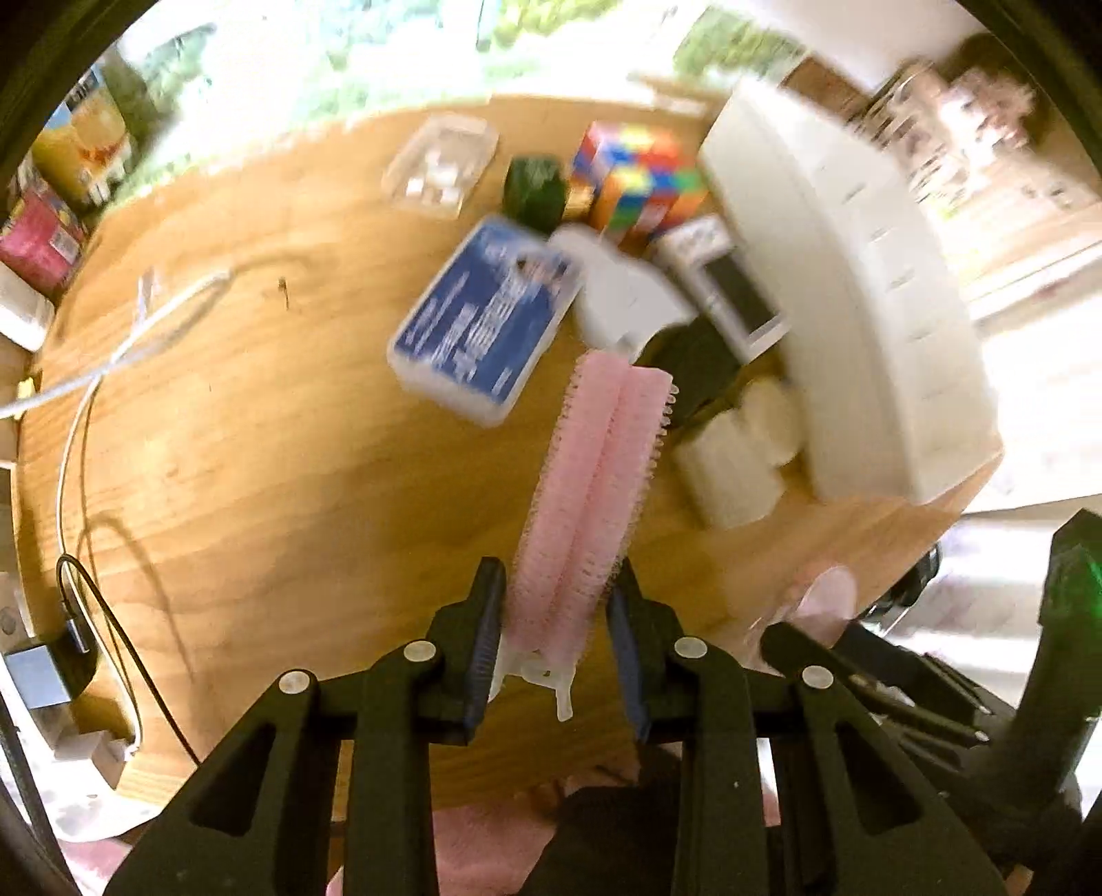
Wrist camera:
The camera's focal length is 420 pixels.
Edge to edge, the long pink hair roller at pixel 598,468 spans 2.6 centimeters.
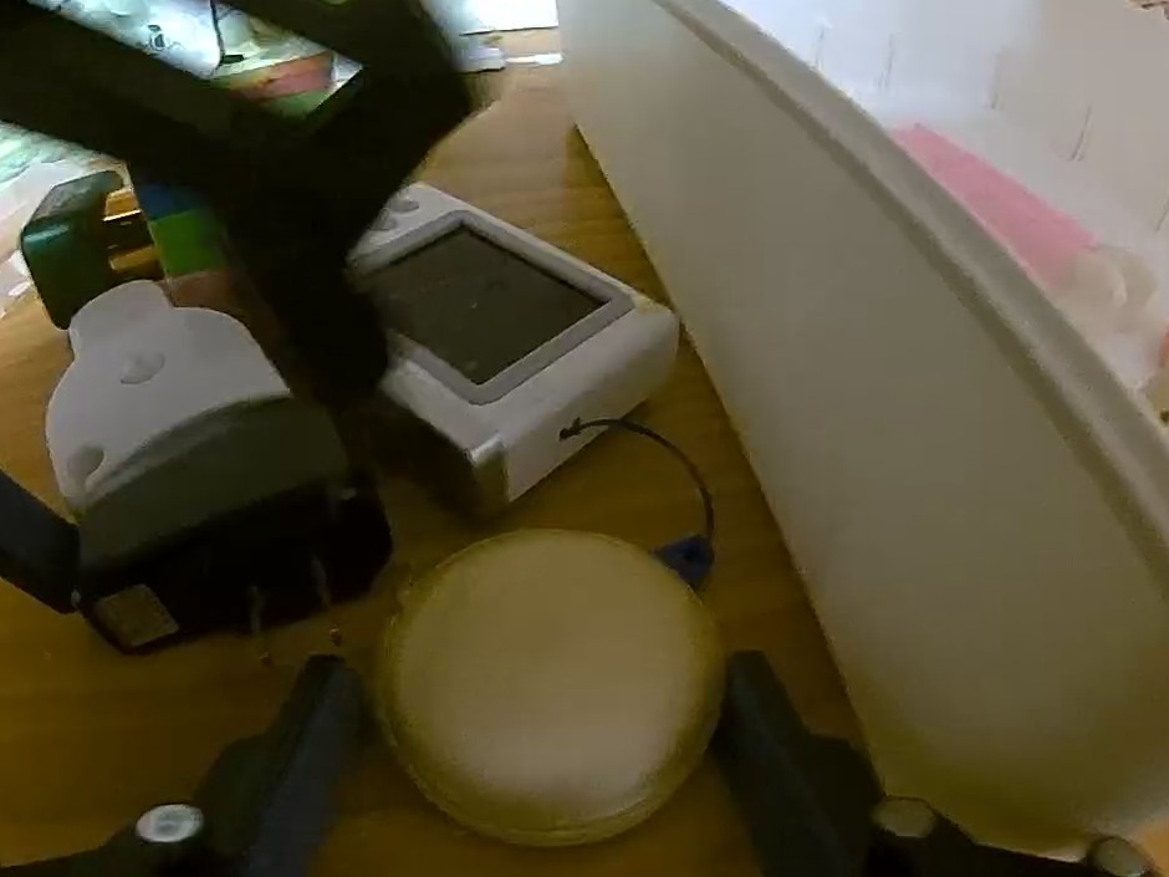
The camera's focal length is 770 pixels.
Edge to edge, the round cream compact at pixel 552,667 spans 5.3 centimeters.
